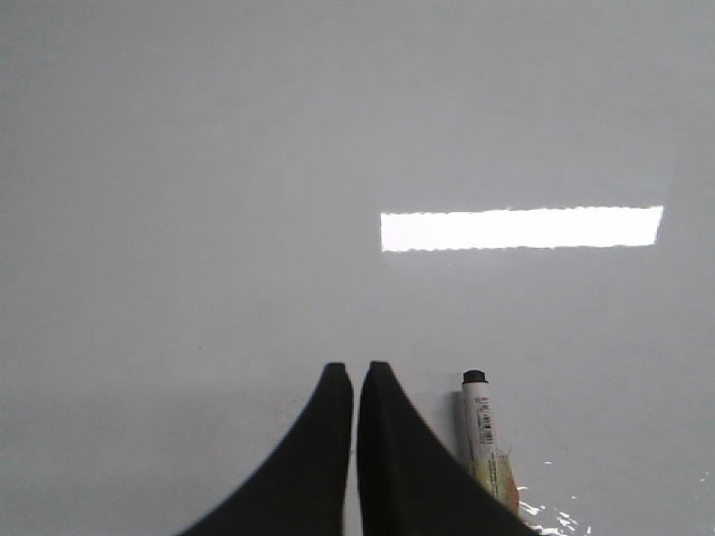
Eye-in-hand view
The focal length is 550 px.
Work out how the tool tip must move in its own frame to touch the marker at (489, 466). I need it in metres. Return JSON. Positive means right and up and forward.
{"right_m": 0.077, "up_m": -0.154, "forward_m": 0.151}

